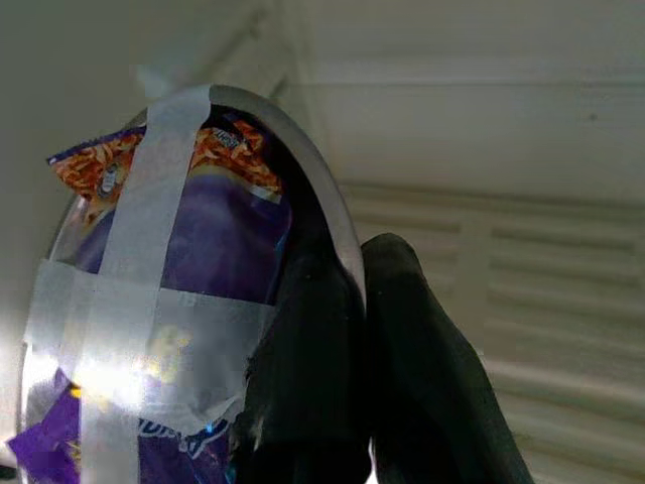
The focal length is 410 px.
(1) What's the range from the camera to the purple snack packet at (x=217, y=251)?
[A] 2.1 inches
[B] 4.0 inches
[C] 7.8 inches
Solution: [B] 4.0 inches
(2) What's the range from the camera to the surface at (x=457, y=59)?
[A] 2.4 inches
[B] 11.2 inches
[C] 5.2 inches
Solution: [B] 11.2 inches
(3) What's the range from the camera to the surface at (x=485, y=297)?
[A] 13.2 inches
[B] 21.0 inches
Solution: [A] 13.2 inches
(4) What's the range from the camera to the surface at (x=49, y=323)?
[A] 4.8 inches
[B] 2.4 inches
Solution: [A] 4.8 inches
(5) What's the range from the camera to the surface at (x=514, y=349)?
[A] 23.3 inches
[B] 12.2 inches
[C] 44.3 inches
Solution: [B] 12.2 inches
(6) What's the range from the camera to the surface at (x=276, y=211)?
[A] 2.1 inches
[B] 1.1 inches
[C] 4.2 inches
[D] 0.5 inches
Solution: [C] 4.2 inches
